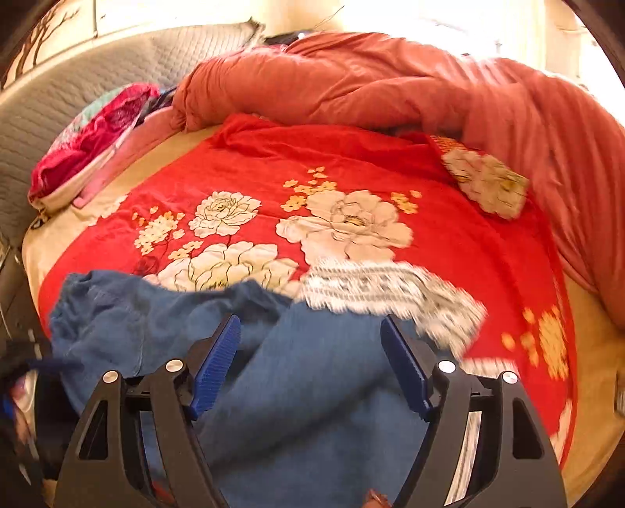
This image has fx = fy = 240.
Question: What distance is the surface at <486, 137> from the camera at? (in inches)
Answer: 12.3

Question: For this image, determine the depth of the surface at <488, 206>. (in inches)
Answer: 11.7

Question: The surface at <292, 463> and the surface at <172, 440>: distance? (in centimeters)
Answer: 13.1

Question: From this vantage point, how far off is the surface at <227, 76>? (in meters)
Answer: 0.508

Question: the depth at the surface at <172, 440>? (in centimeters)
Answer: 4.0

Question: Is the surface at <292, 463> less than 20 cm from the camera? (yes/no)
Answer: Yes.

